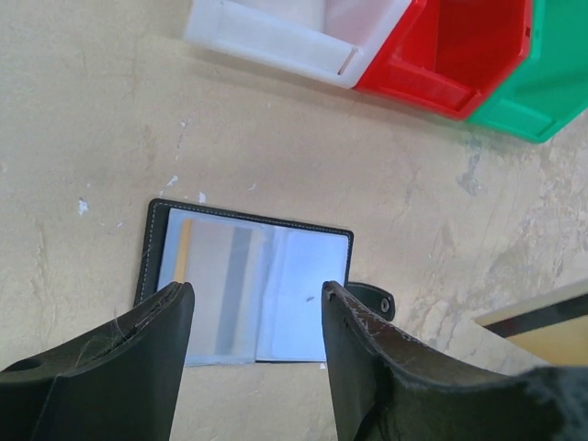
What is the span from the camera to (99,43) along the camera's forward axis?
0.220m

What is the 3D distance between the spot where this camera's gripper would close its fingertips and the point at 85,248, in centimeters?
12.9

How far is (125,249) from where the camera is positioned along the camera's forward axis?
23.2 cm

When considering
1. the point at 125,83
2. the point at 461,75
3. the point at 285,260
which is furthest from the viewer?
the point at 461,75

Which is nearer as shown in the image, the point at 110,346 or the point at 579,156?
the point at 110,346

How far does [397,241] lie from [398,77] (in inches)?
5.38

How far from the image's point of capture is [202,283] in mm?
247

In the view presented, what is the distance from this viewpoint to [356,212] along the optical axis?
12.72 inches

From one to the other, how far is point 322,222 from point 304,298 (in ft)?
0.194

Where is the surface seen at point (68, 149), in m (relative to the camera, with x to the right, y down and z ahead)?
(-0.126, -0.040, 0.214)

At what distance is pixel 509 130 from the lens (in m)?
0.369

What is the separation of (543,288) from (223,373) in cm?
40.0

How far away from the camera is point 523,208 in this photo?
17.51 inches

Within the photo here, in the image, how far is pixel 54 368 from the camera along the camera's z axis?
66 mm

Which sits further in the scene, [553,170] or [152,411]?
[553,170]

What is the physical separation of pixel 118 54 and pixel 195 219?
10.6 cm

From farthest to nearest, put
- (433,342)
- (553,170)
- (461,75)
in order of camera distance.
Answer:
(553,170) > (433,342) > (461,75)

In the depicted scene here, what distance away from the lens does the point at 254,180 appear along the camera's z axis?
0.274m

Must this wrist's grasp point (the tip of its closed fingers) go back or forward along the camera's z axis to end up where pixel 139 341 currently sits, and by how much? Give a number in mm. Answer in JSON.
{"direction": "back", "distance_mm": 61}

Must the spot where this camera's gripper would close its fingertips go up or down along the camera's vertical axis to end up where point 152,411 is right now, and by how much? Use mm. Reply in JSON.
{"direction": "down", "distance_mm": 22}

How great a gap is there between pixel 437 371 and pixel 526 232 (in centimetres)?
45.1

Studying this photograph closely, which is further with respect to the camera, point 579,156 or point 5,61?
point 579,156

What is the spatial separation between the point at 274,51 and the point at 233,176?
8.3 cm

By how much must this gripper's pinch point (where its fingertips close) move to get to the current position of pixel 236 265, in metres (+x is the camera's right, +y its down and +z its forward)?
(-0.024, 0.004, 0.112)

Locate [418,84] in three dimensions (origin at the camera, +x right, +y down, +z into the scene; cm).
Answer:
(9.2, -10.0, 29.6)

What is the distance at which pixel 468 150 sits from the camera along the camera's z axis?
39.2 centimetres

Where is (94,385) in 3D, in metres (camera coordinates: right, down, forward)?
(-0.034, 0.028, 0.065)
